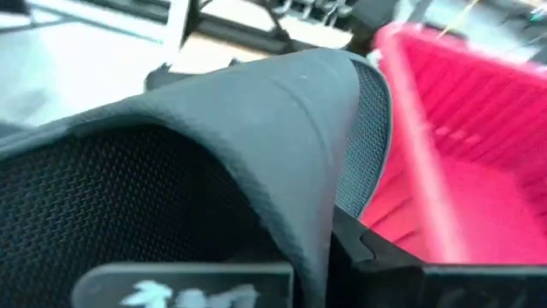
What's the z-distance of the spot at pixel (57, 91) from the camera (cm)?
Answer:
137.7 centimetres
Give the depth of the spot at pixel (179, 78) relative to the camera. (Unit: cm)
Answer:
45.8 centimetres
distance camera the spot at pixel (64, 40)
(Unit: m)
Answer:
1.581 metres
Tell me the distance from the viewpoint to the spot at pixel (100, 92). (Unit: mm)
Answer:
1437 millimetres
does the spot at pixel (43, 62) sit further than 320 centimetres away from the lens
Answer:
nope
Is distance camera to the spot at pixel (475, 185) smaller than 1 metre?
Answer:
yep
